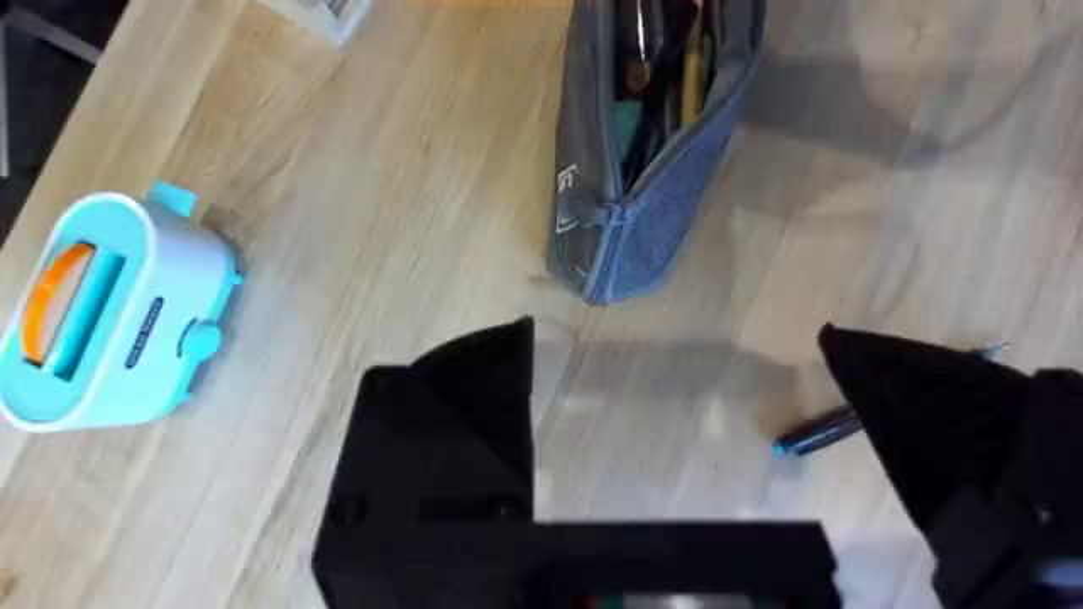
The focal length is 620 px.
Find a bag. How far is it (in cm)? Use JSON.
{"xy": [652, 170], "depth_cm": 30.7}
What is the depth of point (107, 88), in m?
0.459
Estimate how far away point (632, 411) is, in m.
0.385
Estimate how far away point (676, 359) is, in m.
0.387
